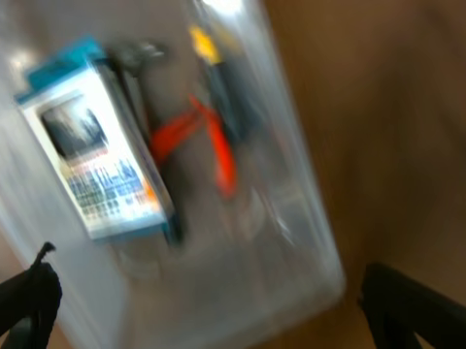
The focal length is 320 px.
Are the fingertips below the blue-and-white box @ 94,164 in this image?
yes

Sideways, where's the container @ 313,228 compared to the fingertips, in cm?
11.0 to the right

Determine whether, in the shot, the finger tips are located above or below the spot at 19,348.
above

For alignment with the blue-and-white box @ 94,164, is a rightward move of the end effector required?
no

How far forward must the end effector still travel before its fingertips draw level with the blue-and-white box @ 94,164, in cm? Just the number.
15.0

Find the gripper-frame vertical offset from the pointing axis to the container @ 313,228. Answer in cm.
12.0 down

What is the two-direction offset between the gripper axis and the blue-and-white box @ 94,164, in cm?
8.8 to the left, 2.3 down

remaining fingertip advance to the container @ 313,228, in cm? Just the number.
20.7

